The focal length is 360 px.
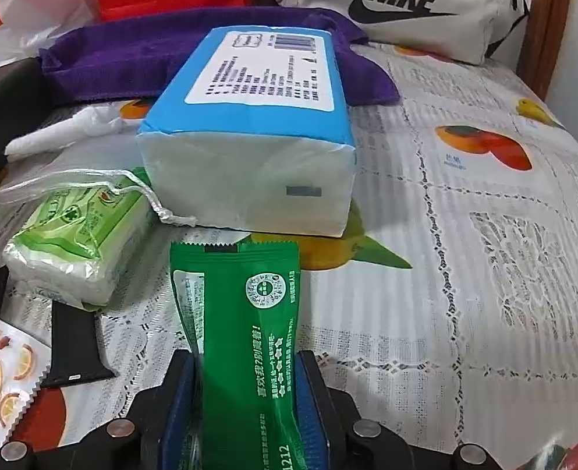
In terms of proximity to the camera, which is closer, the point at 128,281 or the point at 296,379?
the point at 296,379

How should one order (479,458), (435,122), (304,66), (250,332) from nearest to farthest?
(479,458), (250,332), (304,66), (435,122)

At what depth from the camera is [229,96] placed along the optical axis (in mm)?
147

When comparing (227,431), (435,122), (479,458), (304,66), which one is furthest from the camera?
(435,122)

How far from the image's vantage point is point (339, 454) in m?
0.062

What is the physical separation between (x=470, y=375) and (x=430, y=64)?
37.7 cm

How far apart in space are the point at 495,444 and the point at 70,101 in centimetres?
38.1

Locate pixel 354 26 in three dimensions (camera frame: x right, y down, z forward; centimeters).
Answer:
(8.8, -25.7, 38.5)

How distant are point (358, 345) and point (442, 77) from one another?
1.128ft

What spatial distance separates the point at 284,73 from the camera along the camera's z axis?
168mm

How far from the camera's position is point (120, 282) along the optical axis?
14.6 cm

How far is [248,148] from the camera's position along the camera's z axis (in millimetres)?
137

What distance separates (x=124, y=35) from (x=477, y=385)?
0.518 meters

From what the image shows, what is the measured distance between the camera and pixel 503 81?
39.2cm

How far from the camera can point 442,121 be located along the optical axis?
0.267 meters

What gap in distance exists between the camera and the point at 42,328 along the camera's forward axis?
127 mm

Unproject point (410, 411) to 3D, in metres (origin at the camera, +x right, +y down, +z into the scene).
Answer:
(0.046, 0.062, 0.114)

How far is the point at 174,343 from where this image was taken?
0.422ft

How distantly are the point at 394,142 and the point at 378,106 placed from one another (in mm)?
55

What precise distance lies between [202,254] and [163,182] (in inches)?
1.61

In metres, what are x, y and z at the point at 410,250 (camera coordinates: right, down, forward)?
(0.060, 0.006, 0.168)

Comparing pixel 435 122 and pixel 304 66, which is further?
pixel 435 122

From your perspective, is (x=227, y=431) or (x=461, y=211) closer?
(x=227, y=431)
